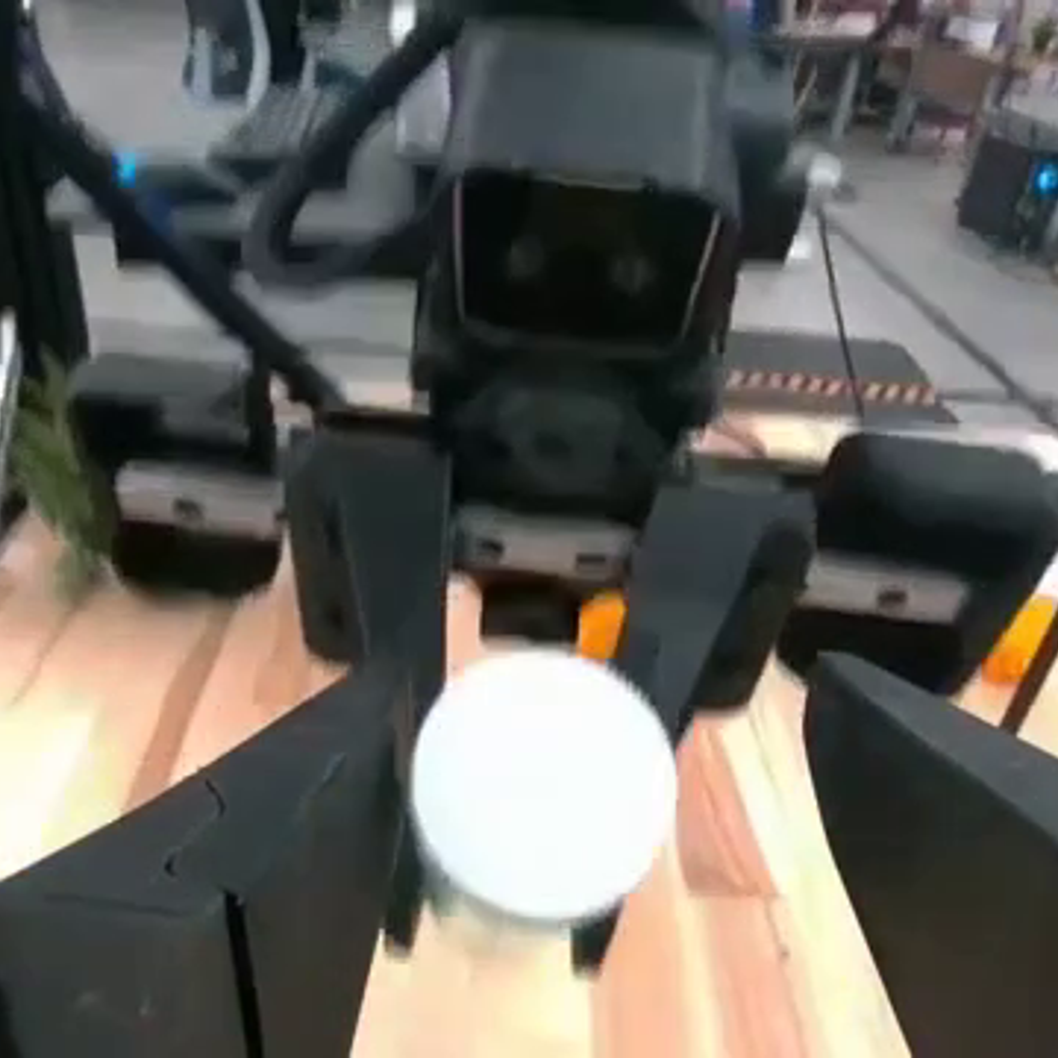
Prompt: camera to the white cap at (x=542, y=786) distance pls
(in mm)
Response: 93 mm

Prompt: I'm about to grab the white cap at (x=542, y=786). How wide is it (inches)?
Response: 1.0 in

